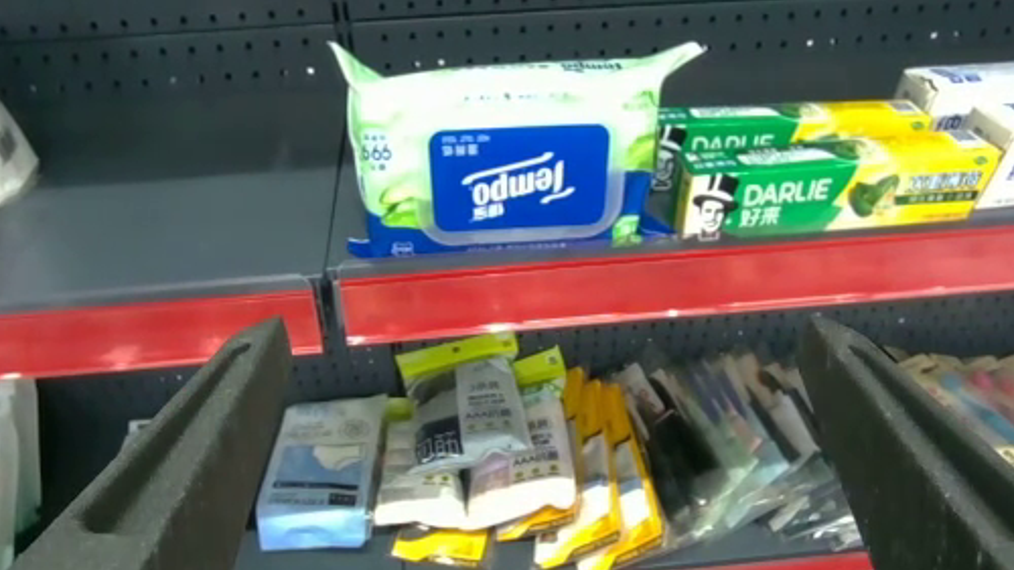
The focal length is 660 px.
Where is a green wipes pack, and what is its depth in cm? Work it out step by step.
Pixel: (505, 151)
Endpoints: (356, 151), (656, 149)
Size in pixels = sqrt((656 - 356)**2 + (151 - 149)**2) = 300 px
Real size ~ 17.3 cm
Depth = focal length * real size / size in pixels = 660 * 17.3 / 300 = 38.1 cm
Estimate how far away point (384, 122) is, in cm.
35.8
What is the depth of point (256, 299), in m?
0.405
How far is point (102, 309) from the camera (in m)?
0.400
